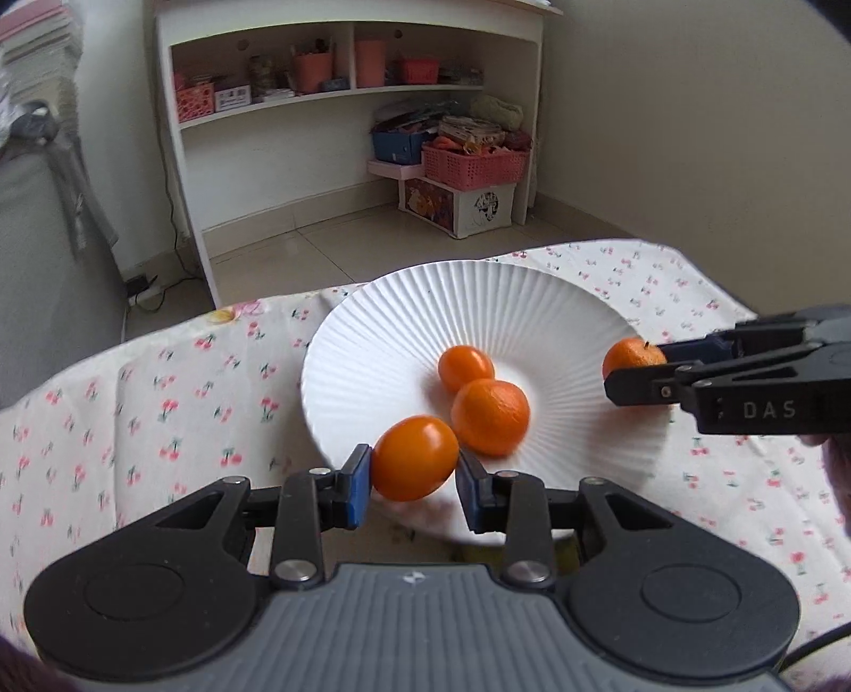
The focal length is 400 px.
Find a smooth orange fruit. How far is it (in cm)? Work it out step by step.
Location: (415, 457)
Endpoints: (390, 428), (436, 490)
Size in the image = √((436 - 390)² + (490 - 428)²) = 77 px
Actual size ≈ 2.9 cm
Depth = focal length × actual size / size in the image = 400 × 2.9 / 77 = 15.1 cm
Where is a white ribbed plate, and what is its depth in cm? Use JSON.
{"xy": [532, 303], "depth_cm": 27.6}
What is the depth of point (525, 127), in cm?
101.0
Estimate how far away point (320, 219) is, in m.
1.233
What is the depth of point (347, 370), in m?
0.225
